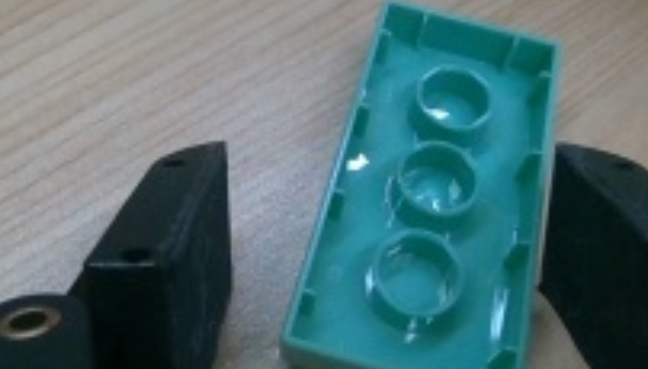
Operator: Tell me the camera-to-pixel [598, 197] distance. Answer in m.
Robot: 0.079 m
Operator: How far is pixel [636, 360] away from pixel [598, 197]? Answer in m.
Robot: 0.018 m
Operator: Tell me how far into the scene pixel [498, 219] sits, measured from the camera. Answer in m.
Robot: 0.109 m
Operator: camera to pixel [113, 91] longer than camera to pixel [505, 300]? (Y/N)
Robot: Y
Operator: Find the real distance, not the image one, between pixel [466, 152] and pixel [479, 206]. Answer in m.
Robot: 0.009 m
